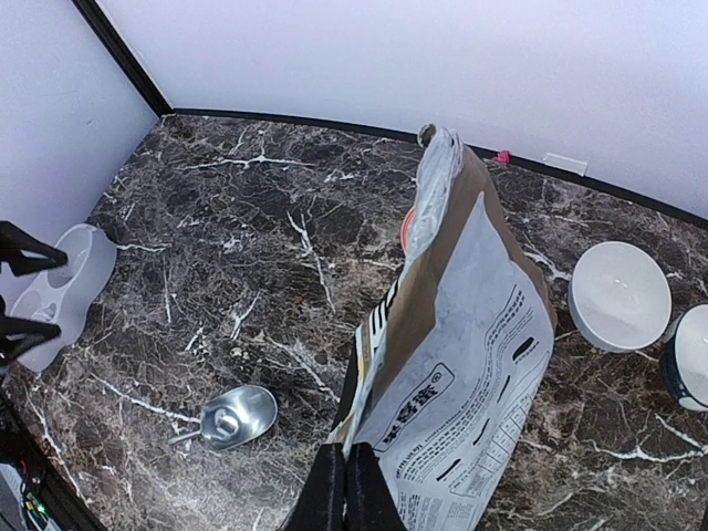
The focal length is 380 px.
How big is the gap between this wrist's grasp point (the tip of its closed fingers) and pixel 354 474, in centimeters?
1.9

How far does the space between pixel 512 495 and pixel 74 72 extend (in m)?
0.98

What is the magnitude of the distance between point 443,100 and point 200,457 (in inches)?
22.21

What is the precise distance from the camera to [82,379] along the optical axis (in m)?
0.49

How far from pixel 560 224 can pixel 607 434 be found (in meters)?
0.26

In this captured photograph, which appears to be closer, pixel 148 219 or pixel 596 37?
pixel 596 37

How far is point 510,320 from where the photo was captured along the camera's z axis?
155 mm

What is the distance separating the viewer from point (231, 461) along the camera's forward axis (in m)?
0.39

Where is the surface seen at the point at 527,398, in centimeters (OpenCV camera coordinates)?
(9.3, 6.7, 17.0)

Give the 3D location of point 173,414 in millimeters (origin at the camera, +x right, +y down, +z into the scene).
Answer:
(-220, 190, 430)

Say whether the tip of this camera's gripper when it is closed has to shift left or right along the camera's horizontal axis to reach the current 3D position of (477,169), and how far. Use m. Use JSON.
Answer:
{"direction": "right", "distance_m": 0.052}

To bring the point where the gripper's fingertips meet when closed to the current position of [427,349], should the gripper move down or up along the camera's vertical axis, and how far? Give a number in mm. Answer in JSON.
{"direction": "up", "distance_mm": 23}

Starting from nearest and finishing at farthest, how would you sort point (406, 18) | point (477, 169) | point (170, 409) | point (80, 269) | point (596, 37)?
point (477, 169) → point (596, 37) → point (406, 18) → point (170, 409) → point (80, 269)

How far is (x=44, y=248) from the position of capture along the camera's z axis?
0.941 feet

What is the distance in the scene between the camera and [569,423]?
0.33 metres

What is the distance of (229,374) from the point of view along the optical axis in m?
0.44

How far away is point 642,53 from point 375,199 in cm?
38.7

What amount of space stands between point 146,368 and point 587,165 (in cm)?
68.6

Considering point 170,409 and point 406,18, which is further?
point 170,409

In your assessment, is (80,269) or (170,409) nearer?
(170,409)

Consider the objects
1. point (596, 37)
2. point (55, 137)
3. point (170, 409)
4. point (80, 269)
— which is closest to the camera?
point (596, 37)

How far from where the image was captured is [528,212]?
44.4 cm

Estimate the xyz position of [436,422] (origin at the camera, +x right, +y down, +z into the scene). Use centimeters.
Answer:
(3.5, 5.9, 13.4)

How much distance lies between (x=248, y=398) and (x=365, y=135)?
41.6 cm

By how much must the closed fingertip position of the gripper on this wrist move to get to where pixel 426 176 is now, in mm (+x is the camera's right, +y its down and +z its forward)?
(27, -82, 27)

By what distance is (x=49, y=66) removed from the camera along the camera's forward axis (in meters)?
0.51

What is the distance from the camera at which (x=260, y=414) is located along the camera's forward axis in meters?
0.35
